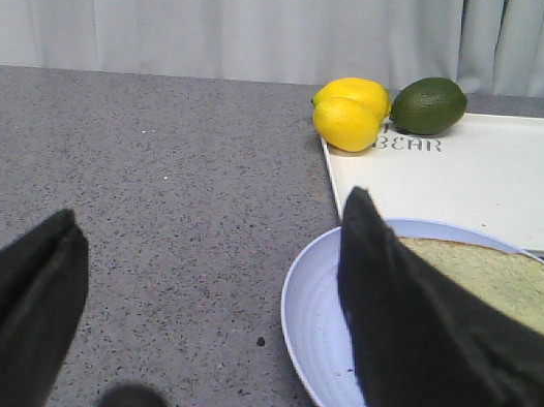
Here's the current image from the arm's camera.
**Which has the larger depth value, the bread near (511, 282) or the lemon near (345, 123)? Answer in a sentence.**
Comparing the lemon near (345, 123) and the bread near (511, 282), the more distant object is the lemon.

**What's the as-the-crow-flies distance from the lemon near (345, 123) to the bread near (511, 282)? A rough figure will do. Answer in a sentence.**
Measured in 3D, the distance from the lemon near (345, 123) to the bread near (511, 282) is 9 inches.

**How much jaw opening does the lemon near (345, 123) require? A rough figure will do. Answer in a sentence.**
To grasp the lemon near (345, 123), the gripper must open about 3 inches.

